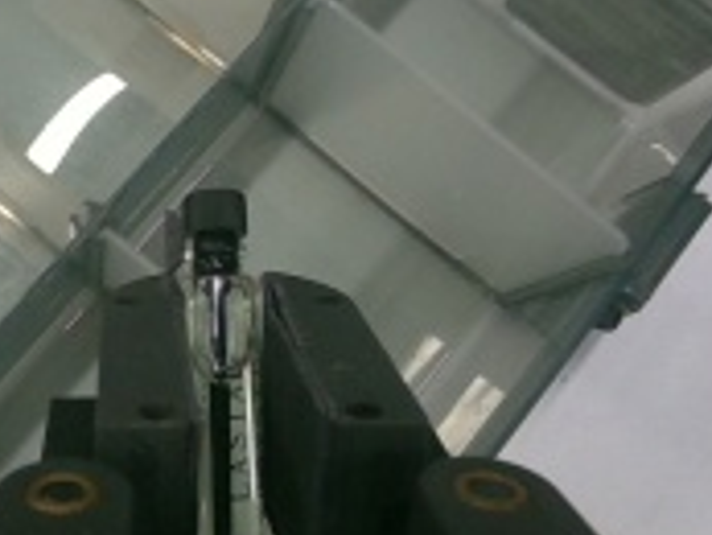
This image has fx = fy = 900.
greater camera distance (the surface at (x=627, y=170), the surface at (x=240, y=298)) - The surface at (x=627, y=170).
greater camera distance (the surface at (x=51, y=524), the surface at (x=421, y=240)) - The surface at (x=421, y=240).
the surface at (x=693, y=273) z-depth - 19.4 cm.
